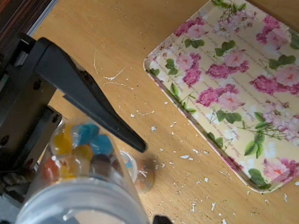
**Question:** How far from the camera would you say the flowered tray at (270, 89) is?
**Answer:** 0.467 metres

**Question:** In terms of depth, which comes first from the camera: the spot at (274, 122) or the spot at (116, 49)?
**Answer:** the spot at (274, 122)

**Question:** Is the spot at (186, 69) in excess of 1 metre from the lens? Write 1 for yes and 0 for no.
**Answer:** 0

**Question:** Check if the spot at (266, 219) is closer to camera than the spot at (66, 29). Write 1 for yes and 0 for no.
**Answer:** 1

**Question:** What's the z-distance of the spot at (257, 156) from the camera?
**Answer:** 0.445 metres

